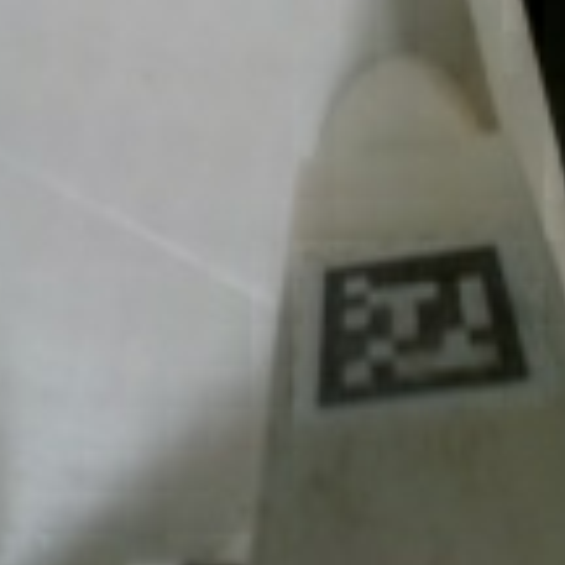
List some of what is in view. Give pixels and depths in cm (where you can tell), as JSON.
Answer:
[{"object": "leg", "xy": [431, 347]}, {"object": "panel", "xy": [54, 86], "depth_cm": 13.7}]

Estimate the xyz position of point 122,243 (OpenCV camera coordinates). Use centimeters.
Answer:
(-2.6, -0.4, 14.2)

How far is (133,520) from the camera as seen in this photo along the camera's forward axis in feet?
0.50

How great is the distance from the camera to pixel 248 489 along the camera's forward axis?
14.8cm

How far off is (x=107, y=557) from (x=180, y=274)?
0.04 meters

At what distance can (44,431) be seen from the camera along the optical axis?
0.15 m

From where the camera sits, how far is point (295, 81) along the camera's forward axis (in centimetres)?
13.1

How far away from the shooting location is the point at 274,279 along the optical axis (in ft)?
0.46

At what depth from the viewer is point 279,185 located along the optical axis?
0.443 ft

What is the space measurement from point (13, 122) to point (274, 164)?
4.2cm

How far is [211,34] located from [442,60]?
0.04 meters

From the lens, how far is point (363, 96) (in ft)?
0.40

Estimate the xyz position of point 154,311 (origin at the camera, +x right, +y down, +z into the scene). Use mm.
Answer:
(-21, 3, 144)

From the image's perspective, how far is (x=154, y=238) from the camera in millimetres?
141

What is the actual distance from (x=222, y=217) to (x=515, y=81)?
50 mm
